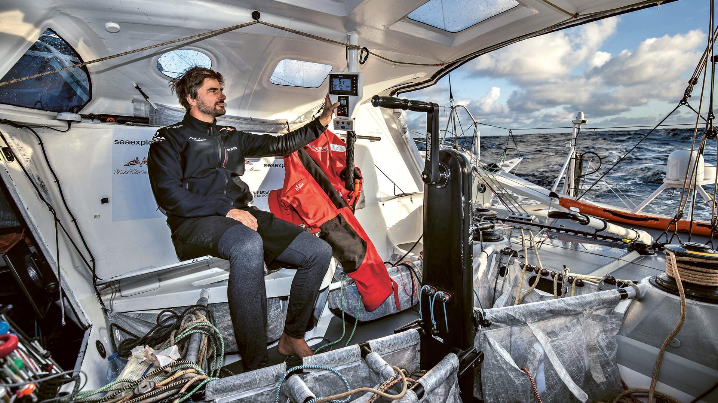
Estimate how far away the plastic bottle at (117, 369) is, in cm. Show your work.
Edges: (125, 358), (107, 383)
True size ~ 14.6 cm
Apparent size = sqrt((125 - 107)**2 + (383 - 358)**2) = 31 px
Focal length ~ 340 px
Distance = focal length * true size / apparent size = 340 * 14.6 / 31 = 160.1 cm
